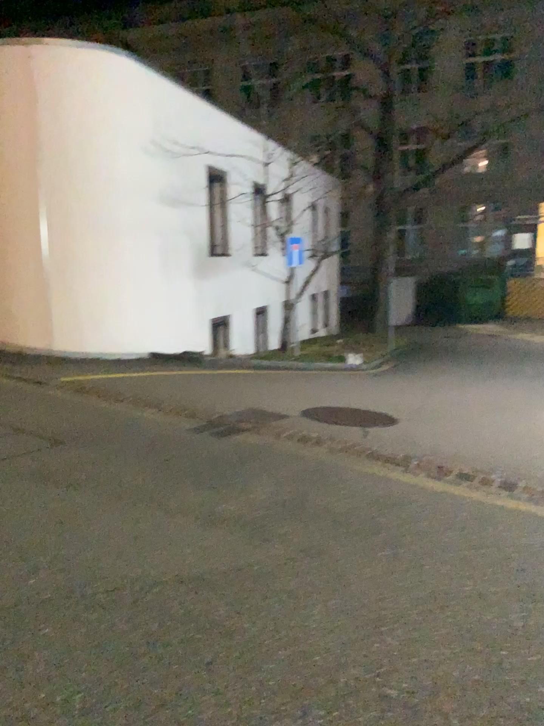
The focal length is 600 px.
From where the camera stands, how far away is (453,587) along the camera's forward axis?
9.51 ft

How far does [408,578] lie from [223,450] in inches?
86.6

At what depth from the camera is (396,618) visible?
263 centimetres

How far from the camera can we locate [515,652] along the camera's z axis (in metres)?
2.45

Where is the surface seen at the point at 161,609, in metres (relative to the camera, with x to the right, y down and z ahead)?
(-0.48, 1.11, 2.64)

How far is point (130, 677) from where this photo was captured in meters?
2.21

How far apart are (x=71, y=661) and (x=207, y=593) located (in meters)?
0.68

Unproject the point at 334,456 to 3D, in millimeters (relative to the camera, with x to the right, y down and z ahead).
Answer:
(506, 809, 4816)

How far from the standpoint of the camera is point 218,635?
2.47 m

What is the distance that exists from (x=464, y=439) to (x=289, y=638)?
9.72 feet

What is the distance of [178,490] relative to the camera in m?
4.01

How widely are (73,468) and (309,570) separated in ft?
6.85

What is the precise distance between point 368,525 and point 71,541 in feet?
5.55

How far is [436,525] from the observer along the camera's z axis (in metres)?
3.61

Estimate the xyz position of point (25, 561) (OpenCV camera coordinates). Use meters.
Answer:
(-1.23, 1.03, 3.02)

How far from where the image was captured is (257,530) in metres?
3.47

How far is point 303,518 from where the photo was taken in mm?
3650
